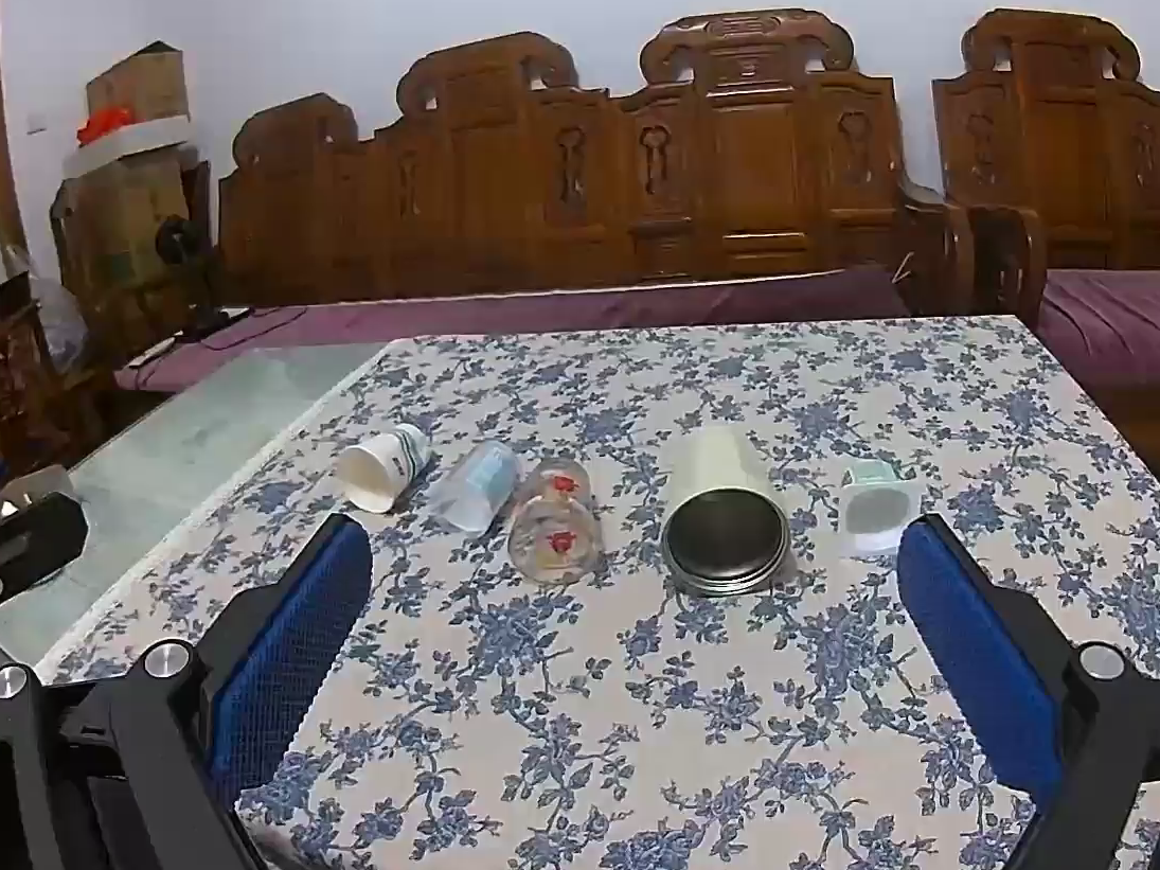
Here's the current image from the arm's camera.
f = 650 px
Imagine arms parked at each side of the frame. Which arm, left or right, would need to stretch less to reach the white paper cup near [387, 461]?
Left
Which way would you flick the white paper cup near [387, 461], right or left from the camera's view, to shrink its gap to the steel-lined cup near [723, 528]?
Right
